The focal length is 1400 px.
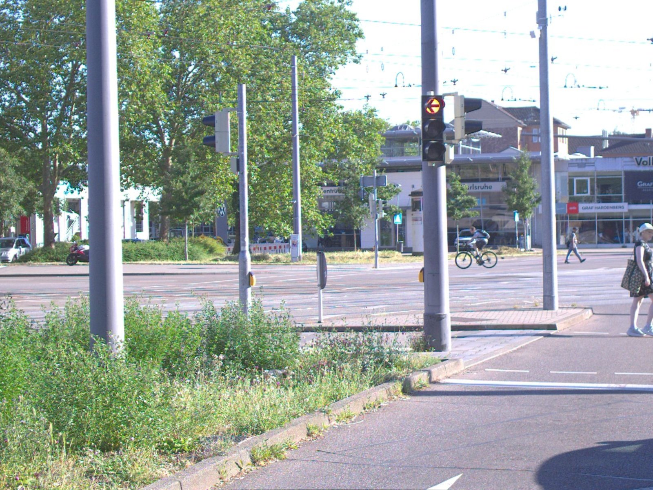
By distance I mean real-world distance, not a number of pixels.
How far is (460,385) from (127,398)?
542 cm

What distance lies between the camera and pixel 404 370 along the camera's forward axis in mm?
13653

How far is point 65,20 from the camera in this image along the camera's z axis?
71.6 metres

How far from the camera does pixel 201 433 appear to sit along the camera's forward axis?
30.7 ft

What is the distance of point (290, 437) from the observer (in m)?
9.45

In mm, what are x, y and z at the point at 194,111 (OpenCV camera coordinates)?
(-7530, -7592, 79844)

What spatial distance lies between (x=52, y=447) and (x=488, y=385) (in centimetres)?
667

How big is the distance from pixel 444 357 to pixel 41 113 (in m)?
58.6

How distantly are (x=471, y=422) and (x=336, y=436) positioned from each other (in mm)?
1255

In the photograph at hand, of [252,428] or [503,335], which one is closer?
[252,428]

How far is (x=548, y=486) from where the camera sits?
8.26 m

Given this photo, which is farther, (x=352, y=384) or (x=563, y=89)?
(x=563, y=89)

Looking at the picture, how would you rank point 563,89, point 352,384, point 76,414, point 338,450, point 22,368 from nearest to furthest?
point 76,414
point 338,450
point 22,368
point 352,384
point 563,89

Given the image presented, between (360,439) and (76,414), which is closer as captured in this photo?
(76,414)

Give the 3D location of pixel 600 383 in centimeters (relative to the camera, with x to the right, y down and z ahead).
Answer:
(275, 138, 1403)

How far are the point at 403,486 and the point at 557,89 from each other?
16.8 m

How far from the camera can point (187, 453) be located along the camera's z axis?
892 cm

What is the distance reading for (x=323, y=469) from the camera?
29.1ft

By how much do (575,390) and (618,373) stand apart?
6.18ft

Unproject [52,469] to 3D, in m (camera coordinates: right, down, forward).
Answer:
(-1.53, 1.25, 7.84)

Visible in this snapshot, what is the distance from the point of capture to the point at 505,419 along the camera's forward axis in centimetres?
1125

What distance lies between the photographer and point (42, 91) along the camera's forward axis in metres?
72.6

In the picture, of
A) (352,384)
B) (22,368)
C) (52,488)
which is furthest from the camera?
(352,384)
